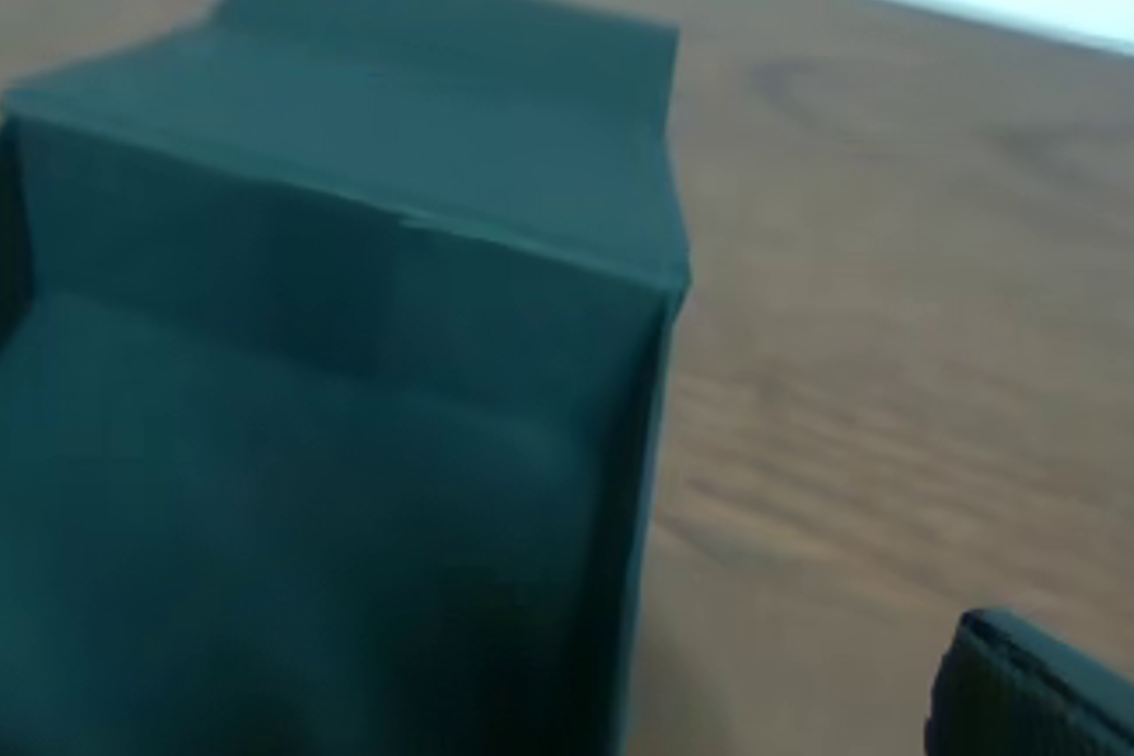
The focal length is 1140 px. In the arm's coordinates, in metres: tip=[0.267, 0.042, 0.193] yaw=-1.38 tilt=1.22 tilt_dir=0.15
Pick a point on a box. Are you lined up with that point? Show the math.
Box: pixel (197, 453)
Spot straight below the gripper: below the image
Error right in the image ≈ -0.038 m
Error up in the image ≈ 0.156 m
Image right, in the arm's axes = (cos(yaw), sin(yaw)) = (cos(-1.38), sin(-1.38)) = (0.190, -0.982)
Image up, in the arm's axes = (-sin(yaw), cos(yaw)) = (0.982, 0.190)
Move = error right * image right + error up * image up = -0.038 * (0.190, -0.982) + 0.156 * (0.982, 0.190) = (0.146, 0.067) m
New position = tip + move = (0.267, 0.042) + (0.146, 0.067) = (0.413, 0.109) m
Length of the move = sqrt(0.146^2 + 0.067^2) = 0.161 m
Lined up (within 0.02 m)? 0.161 >= 0.02, so no
